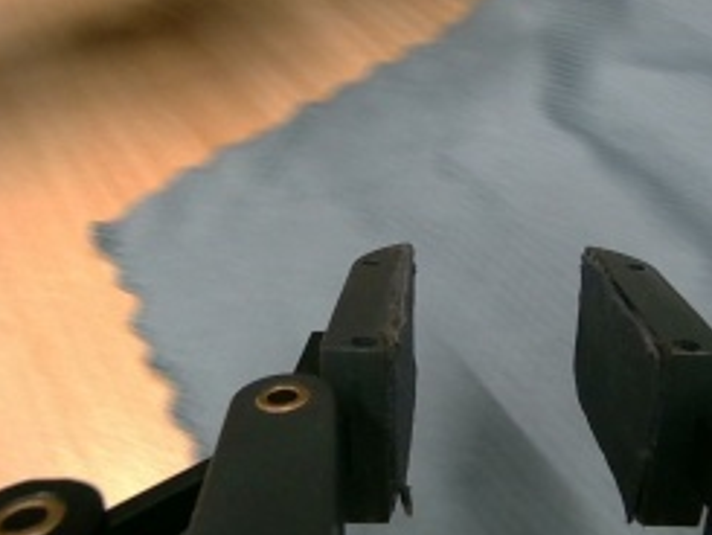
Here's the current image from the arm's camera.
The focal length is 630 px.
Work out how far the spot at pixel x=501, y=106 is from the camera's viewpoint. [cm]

The camera is 18.0cm from the spot at pixel x=501, y=106.

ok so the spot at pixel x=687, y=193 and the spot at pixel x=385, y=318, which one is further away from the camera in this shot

The spot at pixel x=687, y=193, I'd say.

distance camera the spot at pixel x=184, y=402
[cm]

14.2cm or so.

